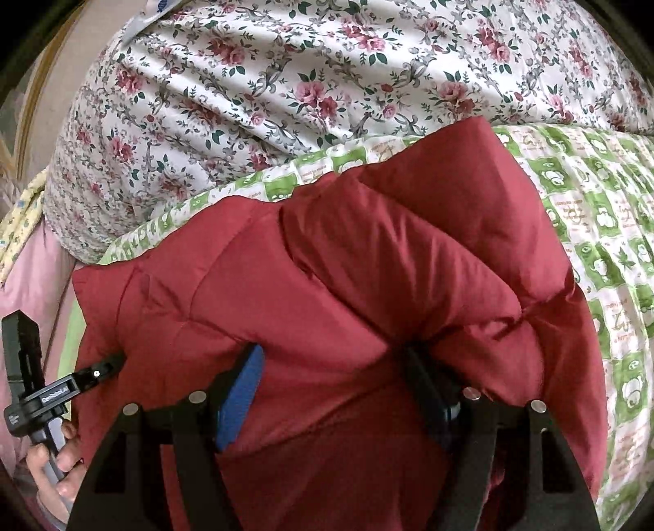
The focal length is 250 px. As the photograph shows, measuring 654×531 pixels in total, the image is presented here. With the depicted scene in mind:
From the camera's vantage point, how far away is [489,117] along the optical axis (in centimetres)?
18.6

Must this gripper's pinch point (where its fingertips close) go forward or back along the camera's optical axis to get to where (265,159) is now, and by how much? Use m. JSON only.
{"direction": "forward", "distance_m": 0.139}

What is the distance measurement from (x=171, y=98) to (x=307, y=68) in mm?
162

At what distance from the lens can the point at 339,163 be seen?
242 mm

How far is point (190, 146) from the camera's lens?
0.243m

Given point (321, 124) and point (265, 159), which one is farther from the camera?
point (265, 159)

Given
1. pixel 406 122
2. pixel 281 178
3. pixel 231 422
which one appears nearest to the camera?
pixel 231 422

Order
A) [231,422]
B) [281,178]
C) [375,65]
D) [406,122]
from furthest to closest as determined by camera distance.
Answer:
[281,178] > [406,122] > [375,65] > [231,422]

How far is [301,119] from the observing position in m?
0.229

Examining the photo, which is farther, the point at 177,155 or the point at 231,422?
the point at 177,155

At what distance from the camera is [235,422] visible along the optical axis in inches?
2.83

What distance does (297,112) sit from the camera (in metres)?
0.221

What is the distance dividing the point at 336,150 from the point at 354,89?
0.236ft

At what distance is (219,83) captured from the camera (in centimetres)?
18.8

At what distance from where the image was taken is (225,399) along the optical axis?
0.229ft

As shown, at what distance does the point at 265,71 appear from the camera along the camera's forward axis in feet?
0.606

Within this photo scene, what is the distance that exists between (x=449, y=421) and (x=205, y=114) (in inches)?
12.98

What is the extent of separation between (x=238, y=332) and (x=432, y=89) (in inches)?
10.45

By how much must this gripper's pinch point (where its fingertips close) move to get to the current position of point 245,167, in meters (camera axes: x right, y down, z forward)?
(-0.107, -0.174, 0.145)

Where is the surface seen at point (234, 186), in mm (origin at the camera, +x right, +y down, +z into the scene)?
(-118, -114, 275)

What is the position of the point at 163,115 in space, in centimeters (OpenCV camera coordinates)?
(-20.2, -19.7, 20.2)

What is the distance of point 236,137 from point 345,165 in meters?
0.134

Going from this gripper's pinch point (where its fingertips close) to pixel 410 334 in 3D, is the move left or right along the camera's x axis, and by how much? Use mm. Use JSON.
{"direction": "right", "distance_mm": 34}

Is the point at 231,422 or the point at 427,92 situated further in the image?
the point at 427,92

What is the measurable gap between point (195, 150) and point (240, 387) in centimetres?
29.3

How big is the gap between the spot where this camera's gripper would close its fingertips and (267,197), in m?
0.202

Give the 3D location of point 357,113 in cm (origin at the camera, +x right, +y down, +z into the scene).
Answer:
(2.7, -17.4, 22.2)
